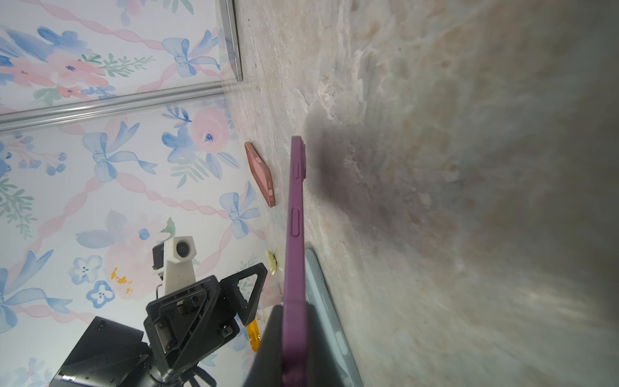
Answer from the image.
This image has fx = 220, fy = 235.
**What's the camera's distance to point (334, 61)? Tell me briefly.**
Point (334, 61) sits about 12.6cm away.

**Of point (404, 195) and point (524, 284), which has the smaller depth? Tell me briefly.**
The closer one is point (524, 284).

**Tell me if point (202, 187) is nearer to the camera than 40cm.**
no

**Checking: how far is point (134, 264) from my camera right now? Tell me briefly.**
I'd say 60.0cm.

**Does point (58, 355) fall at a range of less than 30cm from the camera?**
no

